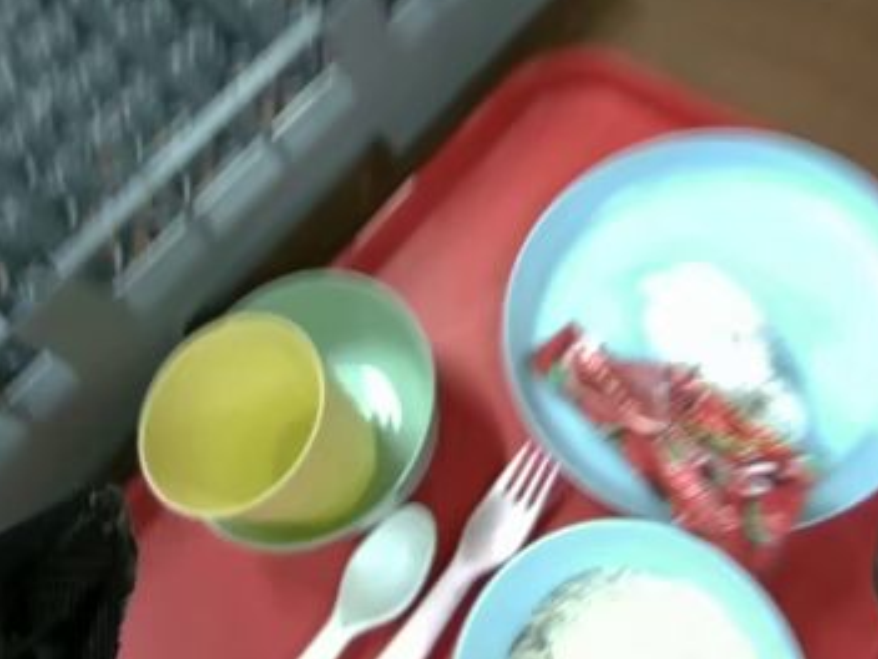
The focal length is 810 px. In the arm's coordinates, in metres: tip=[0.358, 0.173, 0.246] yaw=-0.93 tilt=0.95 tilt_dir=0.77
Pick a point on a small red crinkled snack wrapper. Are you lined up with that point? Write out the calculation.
Small red crinkled snack wrapper: at (719, 465)
Spot straight below the gripper: (621, 631)
Error right in the image ≈ 0.041 m
Error up in the image ≈ 0.054 m
Image right, in the arm's axes = (cos(yaw), sin(yaw)) = (cos(-0.93), sin(-0.93)) = (0.598, -0.802)
Image up, in the arm's axes = (-sin(yaw), cos(yaw)) = (0.802, 0.598)
Move = error right × image right + error up × image up = 0.041 × (0.598, -0.802) + 0.054 × (0.802, 0.598) = (0.068, -0.001) m
New position = tip + move = (0.358, 0.173) + (0.068, -0.001) = (0.426, 0.172) m
Distance to move = √(0.068² + (-0.001)²) = 0.068 m
Lined up (within 0.02 m)? 0.068 ≥ 0.02, so no
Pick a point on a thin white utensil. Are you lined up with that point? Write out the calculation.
Thin white utensil: at (392, 560)
Spot straight below the gripper: (621, 631)
Error right in the image ≈ -0.093 m
Error up in the image ≈ 0.027 m
Image right, in the arm's axes = (cos(yaw), sin(yaw)) = (cos(-0.93), sin(-0.93)) = (0.598, -0.802)
Image up, in the arm's axes = (-sin(yaw), cos(yaw)) = (0.802, 0.598)
Move = error right × image right + error up × image up = -0.093 × (0.598, -0.802) + 0.027 × (0.802, 0.598) = (-0.034, 0.091) m
New position = tip + move = (0.358, 0.173) + (-0.034, 0.091) = (0.324, 0.264) m
Distance to move = √((-0.034)² + 0.091²) = 0.097 m
Lined up (within 0.02 m)? 0.097 ≥ 0.02, so no
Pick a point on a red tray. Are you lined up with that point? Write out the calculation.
Red tray: at (230, 605)
Spot straight below the gripper: (621, 631)
Error right in the image ≈ -0.171 m
Error up in the image ≈ 0.012 m
Image right, in the arm's axes = (cos(yaw), sin(yaw)) = (cos(-0.93), sin(-0.93)) = (0.598, -0.802)
Image up, in the arm's axes = (-sin(yaw), cos(yaw)) = (0.802, 0.598)
Move = error right × image right + error up × image up = -0.171 × (0.598, -0.802) + 0.012 × (0.802, 0.598) = (-0.093, 0.144) m
New position = tip + move = (0.358, 0.173) + (-0.093, 0.144) = (0.265, 0.317) m
Distance to move = √((-0.093)² + 0.144²) = 0.171 m
Lined up (within 0.02 m)? 0.171 ≥ 0.02, so no
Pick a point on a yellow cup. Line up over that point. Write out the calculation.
Yellow cup: at (253, 428)
Spot straight below the gripper: (621, 631)
Error right in the image ≈ -0.148 m
Error up in the image ≈ 0.076 m
Image right, in the arm's axes = (cos(yaw), sin(yaw)) = (cos(-0.93), sin(-0.93)) = (0.598, -0.802)
Image up, in the arm's axes = (-sin(yaw), cos(yaw)) = (0.802, 0.598)
Move = error right × image right + error up × image up = -0.148 × (0.598, -0.802) + 0.076 × (0.802, 0.598) = (-0.028, 0.164) m
New position = tip + move = (0.358, 0.173) + (-0.028, 0.164) = (0.330, 0.337) m
Distance to move = √((-0.028)² + 0.164²) = 0.166 m
Lined up to begin with (within 0.02 m)? 0.166 ≥ 0.02, so no
